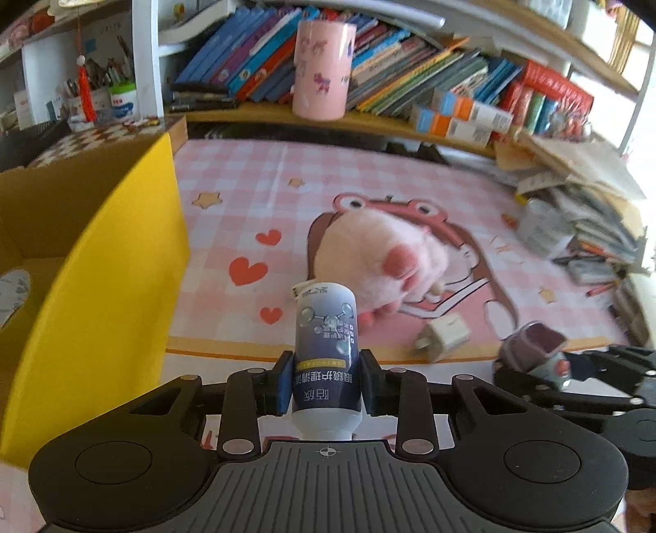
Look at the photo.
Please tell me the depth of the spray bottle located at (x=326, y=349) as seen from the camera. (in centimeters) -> 12.8 cm
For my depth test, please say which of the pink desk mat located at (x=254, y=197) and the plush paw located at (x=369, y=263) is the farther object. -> the pink desk mat
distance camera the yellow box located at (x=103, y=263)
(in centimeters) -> 11.2 cm
